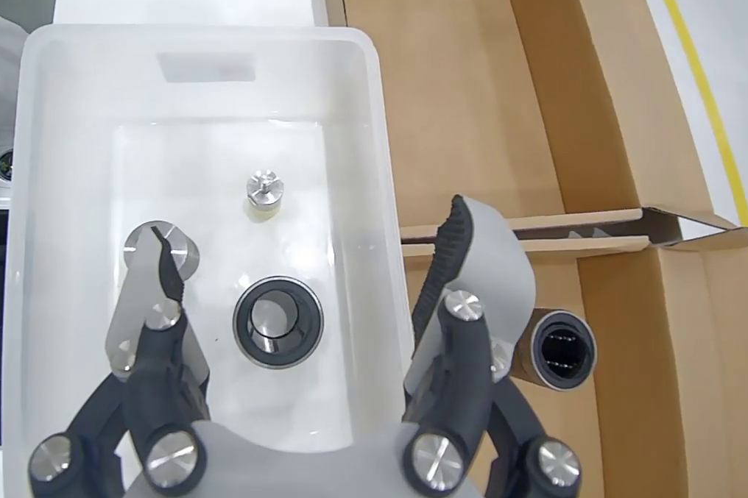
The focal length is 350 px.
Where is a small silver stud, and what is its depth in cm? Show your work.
Location: (264, 192)
Endpoints: (247, 192), (283, 192)
Size in pixels = 283 - 247 = 36 px
Real size ≈ 2.4 cm
Distance from the camera = focal length · real size / size in pixels = 350 · 2.4 / 36 = 23.3 cm
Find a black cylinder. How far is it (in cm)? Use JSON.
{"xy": [564, 351], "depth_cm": 23.8}
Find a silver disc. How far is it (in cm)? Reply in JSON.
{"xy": [190, 258], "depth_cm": 23.7}
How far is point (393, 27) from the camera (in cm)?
33.6
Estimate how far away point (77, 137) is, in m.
0.258
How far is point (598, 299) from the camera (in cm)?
29.9
